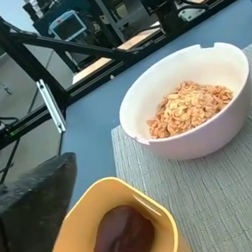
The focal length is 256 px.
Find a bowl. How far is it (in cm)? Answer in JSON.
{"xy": [189, 105], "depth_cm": 34.2}
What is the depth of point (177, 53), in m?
0.396
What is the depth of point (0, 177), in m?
2.377
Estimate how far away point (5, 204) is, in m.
0.062
